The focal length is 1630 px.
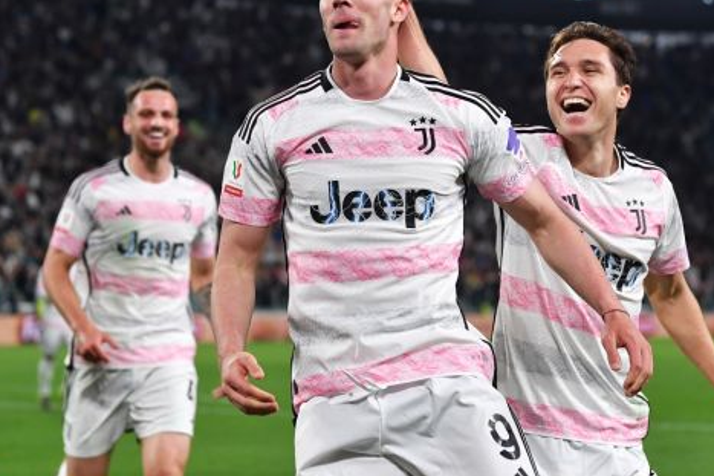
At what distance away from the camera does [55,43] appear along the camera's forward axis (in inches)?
1655

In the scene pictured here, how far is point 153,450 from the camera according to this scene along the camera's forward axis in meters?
8.71

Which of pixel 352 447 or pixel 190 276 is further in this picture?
pixel 190 276

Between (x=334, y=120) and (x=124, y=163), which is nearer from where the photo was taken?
(x=334, y=120)

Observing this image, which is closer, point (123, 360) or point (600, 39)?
point (600, 39)

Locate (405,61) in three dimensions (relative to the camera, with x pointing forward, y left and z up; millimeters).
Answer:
(5894, -177, 637)

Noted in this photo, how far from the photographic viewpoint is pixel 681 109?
2026 inches

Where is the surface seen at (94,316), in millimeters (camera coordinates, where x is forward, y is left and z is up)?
(9164, 1480, -439)

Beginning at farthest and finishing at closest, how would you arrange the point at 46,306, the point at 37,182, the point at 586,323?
1. the point at 37,182
2. the point at 46,306
3. the point at 586,323

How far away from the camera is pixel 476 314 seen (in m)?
38.9

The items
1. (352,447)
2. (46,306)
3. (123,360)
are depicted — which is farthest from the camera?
(46,306)

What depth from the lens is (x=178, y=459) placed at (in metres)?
8.62

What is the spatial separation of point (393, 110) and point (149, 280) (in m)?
4.36

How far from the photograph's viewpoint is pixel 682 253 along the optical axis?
6.17 metres

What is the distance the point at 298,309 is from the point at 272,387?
1658cm

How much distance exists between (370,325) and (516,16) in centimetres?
4651

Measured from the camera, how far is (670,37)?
187 ft

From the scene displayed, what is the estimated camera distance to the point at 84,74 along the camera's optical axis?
137 feet

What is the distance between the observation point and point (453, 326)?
5011 millimetres

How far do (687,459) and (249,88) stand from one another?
3220 centimetres

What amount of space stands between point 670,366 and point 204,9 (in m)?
24.8

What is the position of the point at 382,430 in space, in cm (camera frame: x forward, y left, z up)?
(486, -8, -57)

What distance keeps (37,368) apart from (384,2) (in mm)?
22101
